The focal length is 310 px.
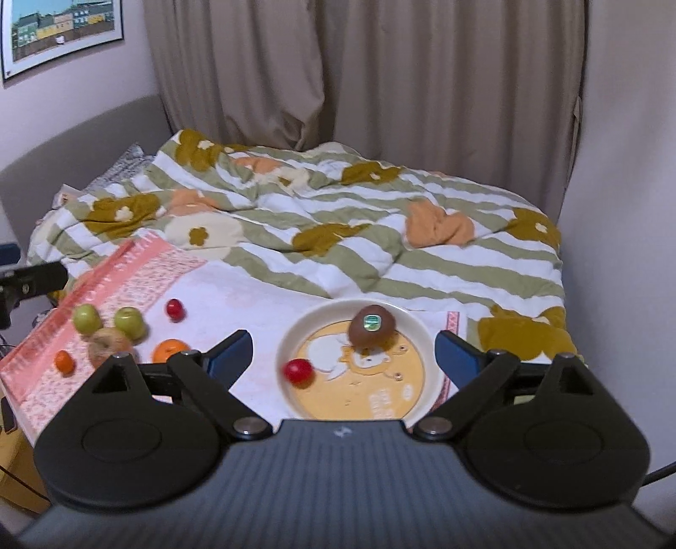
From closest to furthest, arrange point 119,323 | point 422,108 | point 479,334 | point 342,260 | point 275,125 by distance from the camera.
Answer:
point 119,323 → point 479,334 → point 342,260 → point 422,108 → point 275,125

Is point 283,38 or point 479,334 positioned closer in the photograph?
point 479,334

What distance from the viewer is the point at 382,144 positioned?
1431mm

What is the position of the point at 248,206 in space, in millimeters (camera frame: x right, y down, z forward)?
(-323, -184, 1055)

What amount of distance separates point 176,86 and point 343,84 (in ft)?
3.242

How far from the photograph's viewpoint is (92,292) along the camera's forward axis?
1.534 feet

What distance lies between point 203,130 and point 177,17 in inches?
27.80

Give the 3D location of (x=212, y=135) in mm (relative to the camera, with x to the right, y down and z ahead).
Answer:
(-717, -688, 1555)

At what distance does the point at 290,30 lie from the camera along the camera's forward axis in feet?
3.497

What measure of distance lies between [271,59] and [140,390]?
1465 millimetres

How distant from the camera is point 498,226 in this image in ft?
2.995

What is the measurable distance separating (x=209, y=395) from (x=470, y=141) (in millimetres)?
1424

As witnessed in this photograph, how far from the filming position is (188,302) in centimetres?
46.6

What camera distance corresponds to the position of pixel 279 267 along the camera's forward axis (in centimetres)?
82.1

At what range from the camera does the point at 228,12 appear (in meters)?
1.070

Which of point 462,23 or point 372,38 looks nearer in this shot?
point 462,23

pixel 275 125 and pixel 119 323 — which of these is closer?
pixel 119 323

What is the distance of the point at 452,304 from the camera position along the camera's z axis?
0.640 metres

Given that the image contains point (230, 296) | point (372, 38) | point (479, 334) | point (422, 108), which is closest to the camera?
point (230, 296)

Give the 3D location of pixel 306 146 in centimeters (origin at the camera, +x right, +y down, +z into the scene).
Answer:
(-16.9, -54.6, 144.8)

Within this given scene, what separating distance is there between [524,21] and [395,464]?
141.5 cm

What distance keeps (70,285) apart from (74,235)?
0.672 feet

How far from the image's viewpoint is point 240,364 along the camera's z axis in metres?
0.114
